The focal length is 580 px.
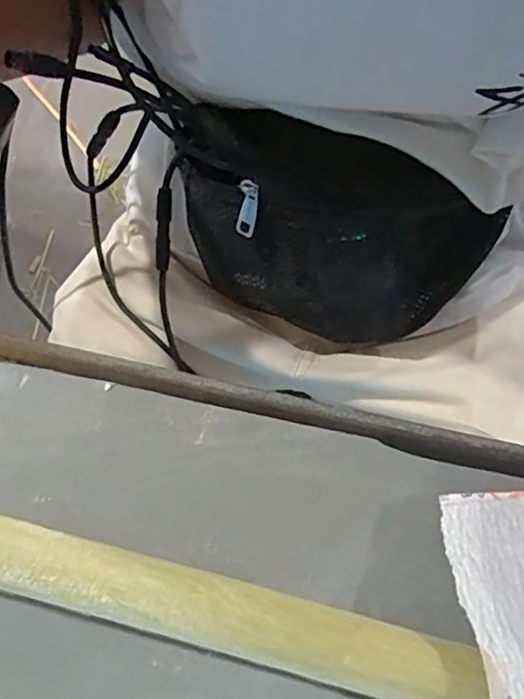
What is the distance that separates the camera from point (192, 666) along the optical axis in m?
0.155

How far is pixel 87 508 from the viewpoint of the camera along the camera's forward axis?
168 millimetres

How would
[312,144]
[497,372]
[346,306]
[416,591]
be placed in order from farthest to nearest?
[497,372]
[346,306]
[312,144]
[416,591]

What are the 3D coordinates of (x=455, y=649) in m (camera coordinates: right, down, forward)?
(0.047, 0.073, 0.141)

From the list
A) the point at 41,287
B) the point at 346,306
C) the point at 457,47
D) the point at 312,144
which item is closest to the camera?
the point at 457,47

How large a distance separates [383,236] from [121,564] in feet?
0.876

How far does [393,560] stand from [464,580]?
2.1 centimetres

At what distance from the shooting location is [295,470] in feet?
0.566

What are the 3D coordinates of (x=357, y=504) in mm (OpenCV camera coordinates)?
(28, 45, 168)

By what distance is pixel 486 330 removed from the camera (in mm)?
442

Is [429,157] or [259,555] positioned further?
[429,157]

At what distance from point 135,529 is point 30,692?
48 mm

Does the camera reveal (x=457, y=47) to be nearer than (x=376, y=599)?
No

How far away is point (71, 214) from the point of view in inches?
45.67

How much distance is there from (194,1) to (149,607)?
0.835 feet

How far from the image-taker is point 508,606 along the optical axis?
143 millimetres

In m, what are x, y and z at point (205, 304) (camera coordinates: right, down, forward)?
(-0.044, -0.036, 0.457)

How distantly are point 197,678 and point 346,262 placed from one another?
0.885 feet

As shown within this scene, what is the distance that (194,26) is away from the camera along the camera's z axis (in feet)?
0.916

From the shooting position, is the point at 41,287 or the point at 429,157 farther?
the point at 41,287

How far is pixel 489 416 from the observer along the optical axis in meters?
0.424

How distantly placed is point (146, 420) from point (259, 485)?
0.039m

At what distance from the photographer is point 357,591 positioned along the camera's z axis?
15.9 centimetres
